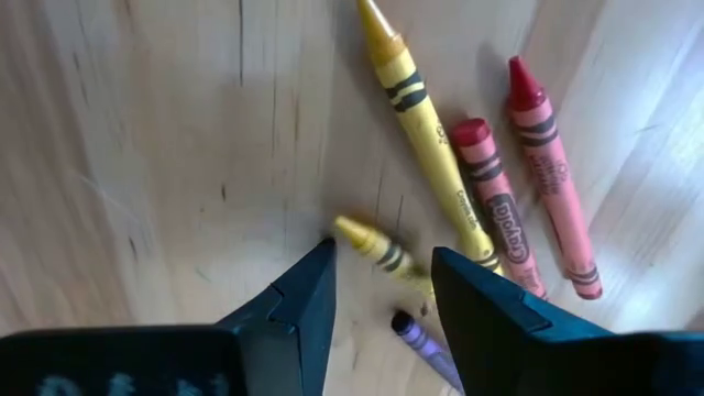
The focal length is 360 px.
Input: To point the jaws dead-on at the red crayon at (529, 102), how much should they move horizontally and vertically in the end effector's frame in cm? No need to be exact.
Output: right: 3 and up: 5
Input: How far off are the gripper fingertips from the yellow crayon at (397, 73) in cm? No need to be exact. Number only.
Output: 6
